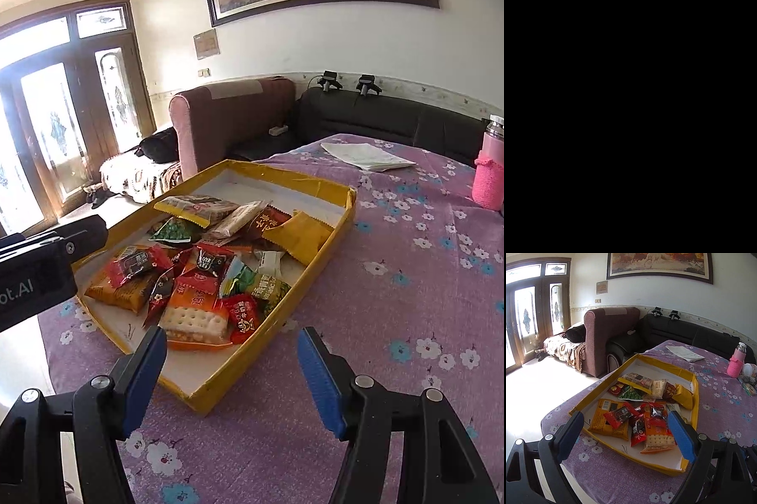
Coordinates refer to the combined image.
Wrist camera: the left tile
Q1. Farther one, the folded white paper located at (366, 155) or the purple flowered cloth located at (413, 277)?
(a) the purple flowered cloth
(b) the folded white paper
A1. (b) the folded white paper

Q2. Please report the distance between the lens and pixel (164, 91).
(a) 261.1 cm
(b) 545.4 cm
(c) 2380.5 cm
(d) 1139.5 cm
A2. (a) 261.1 cm

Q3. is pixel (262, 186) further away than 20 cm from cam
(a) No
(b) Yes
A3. (b) Yes

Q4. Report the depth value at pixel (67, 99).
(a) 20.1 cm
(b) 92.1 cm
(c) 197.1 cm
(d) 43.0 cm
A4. (c) 197.1 cm

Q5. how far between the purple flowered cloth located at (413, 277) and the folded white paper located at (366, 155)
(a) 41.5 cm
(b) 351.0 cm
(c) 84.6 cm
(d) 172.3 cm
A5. (a) 41.5 cm

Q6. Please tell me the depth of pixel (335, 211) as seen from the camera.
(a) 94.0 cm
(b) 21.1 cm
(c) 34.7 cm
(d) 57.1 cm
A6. (c) 34.7 cm

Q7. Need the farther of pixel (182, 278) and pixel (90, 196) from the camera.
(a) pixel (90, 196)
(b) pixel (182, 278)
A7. (a) pixel (90, 196)

